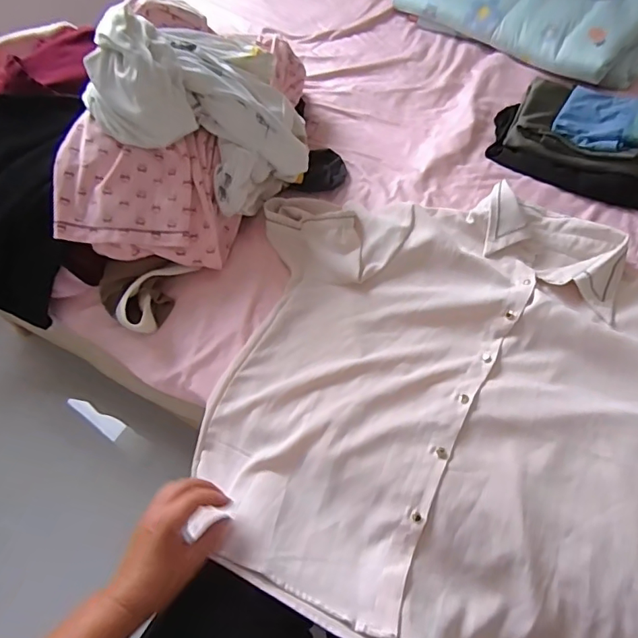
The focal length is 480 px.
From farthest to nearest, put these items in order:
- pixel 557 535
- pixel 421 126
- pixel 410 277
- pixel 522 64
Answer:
pixel 522 64 > pixel 421 126 > pixel 410 277 > pixel 557 535

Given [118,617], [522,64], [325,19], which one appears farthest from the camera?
[325,19]

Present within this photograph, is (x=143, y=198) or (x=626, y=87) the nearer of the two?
(x=143, y=198)

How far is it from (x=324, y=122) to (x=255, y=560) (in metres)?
0.727

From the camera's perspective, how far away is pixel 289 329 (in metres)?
0.643

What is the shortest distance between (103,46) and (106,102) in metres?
0.070

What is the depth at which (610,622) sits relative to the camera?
1.596 ft

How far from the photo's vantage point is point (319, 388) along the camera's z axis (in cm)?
59.8

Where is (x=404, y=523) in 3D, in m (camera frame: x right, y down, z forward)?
(0.092, 0.218, 0.522)

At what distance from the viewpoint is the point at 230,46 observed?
0.726 metres

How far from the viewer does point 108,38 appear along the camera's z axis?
1.875 ft

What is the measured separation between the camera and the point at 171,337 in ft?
2.223

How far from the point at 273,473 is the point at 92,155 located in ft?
1.526

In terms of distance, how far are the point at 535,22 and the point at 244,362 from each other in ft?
2.893

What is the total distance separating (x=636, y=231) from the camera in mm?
736

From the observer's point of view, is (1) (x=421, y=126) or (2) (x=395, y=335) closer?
(2) (x=395, y=335)

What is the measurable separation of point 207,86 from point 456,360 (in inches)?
18.77

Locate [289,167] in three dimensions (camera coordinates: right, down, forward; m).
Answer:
(-0.044, -0.228, 0.721)

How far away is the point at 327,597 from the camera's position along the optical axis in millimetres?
484

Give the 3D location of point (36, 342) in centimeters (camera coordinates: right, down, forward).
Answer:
(-70.8, 5.8, 122.7)

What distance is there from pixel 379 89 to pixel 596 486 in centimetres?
76.7

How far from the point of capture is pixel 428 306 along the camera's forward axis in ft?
2.135
